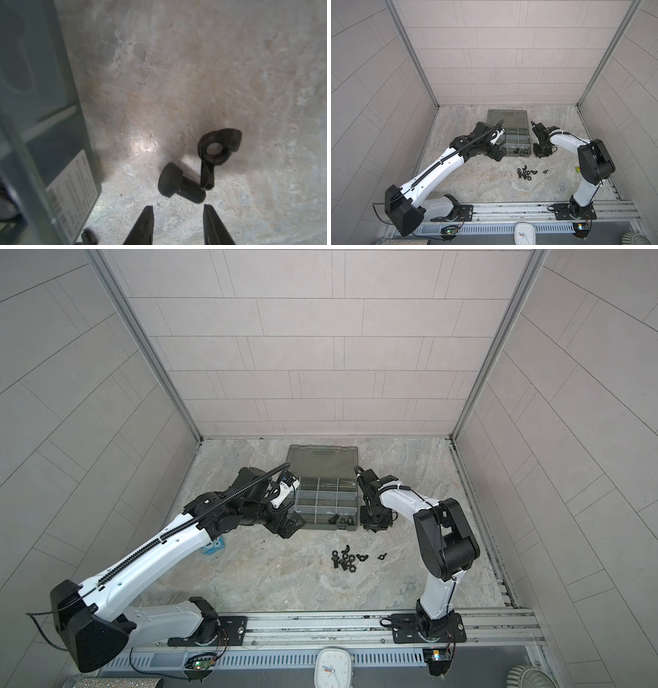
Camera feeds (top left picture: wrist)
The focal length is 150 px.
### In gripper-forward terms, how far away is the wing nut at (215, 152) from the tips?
2.1 cm.

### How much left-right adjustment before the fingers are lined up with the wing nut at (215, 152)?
Right 2.3 cm.

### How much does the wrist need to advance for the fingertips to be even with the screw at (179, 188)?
1.1 cm.

